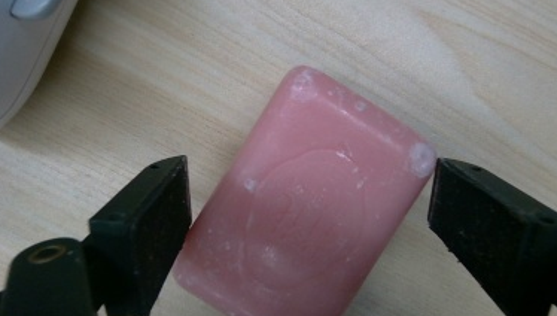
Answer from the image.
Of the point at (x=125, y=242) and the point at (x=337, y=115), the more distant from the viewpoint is the point at (x=337, y=115).
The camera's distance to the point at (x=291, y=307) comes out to 9.3 centimetres.
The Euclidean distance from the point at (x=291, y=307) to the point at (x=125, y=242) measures 5.4 centimetres.
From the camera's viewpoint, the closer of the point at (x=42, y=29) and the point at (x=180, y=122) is the point at (x=42, y=29).
